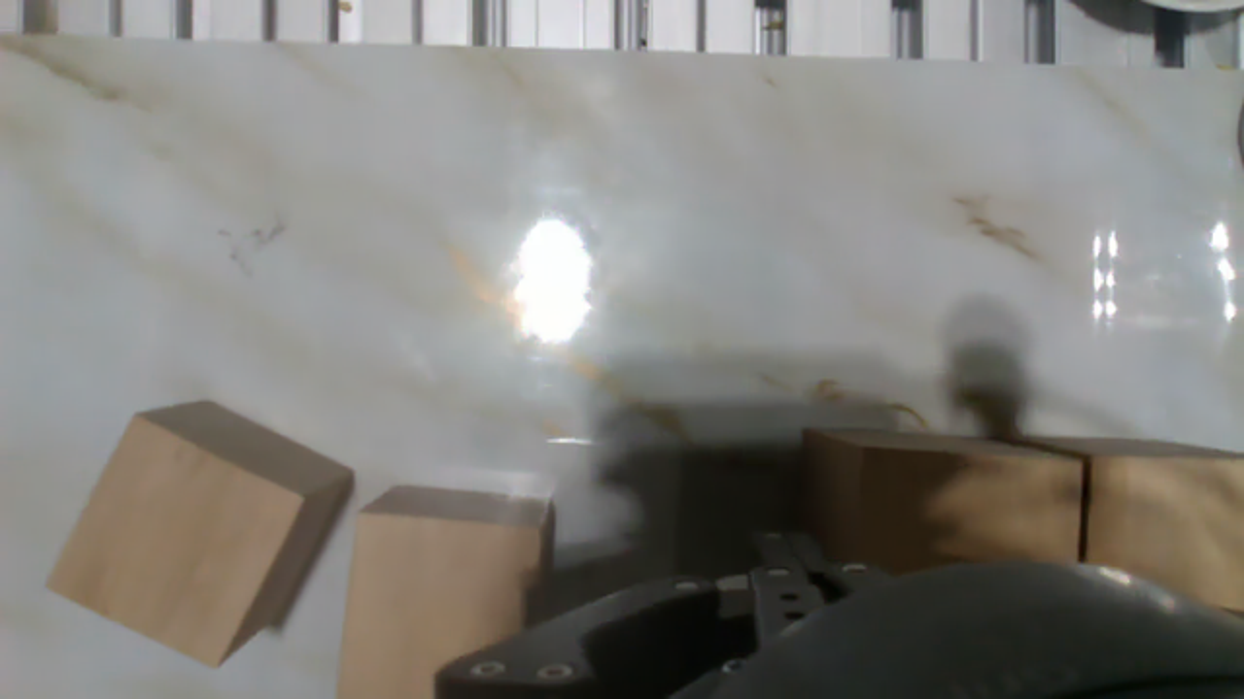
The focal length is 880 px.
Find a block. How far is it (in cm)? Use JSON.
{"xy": [218, 498], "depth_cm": 22.5}
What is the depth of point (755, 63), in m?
0.285
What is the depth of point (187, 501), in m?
0.225
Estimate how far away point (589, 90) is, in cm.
28.2
